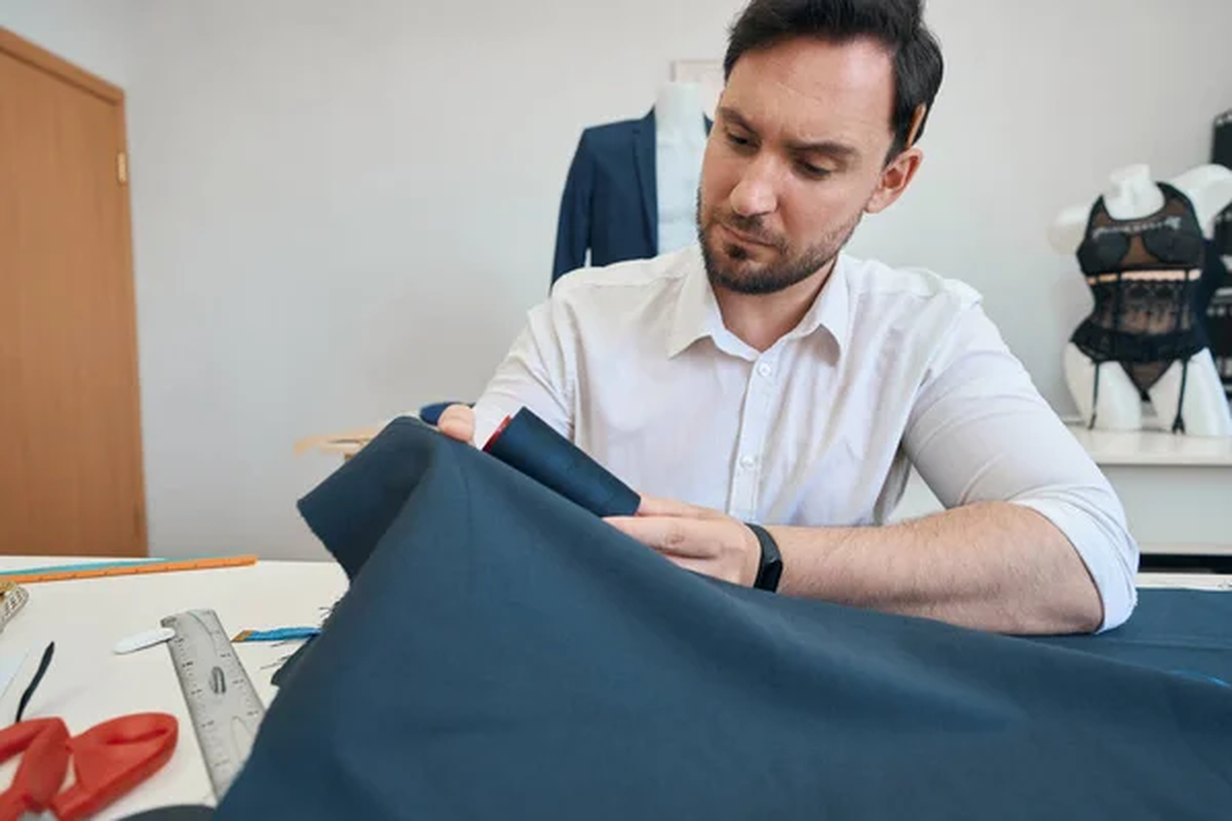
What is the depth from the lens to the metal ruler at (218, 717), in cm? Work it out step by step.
Edge pixels: (167, 616), (222, 796)
Actual span parallel to the image plane ≈ 15.7 cm
Span in the image = sqrt((222 - 167)^2 + (796 - 616)^2) = 188 px
Focal length ≈ 810 px
Distance from the camera = focal length * actual span / span in the image = 810 * 15.7 / 188 = 67.6 cm
